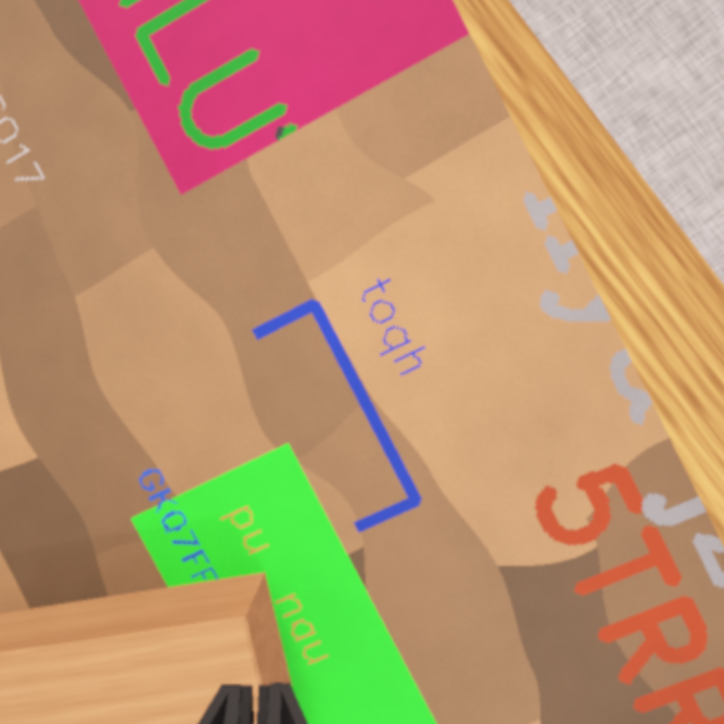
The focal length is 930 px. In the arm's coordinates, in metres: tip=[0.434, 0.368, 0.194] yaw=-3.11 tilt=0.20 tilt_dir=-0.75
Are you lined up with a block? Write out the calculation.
Block: pixel (64, 684)
Where the gripper would land: (331, 483)
Error right in the picture ≈ -0.071 m
Error up in the picture ≈ -0.048 m
Picture right, in the arm's axes = (cos(yaw), sin(yaw)) = (cos(-3.11), sin(-3.11)) = (-1.000, -0.032)
Picture up, in the arm's axes = (-sin(yaw), cos(yaw)) = (0.032, -1.000)
Move = error right * picture right + error up * picture up = -0.071 * (-1.000, -0.032) + (-0.048) * (0.032, -1.000) = (0.069, 0.050) m
Target = tip + move = (0.434, 0.368) + (0.069, 0.050) = (0.503, 0.418) m
Length of the move = sqrt(0.069^2 + 0.050^2) = 0.085 m
Lined up (within 0.02 m)? 0.085 >= 0.02, so no
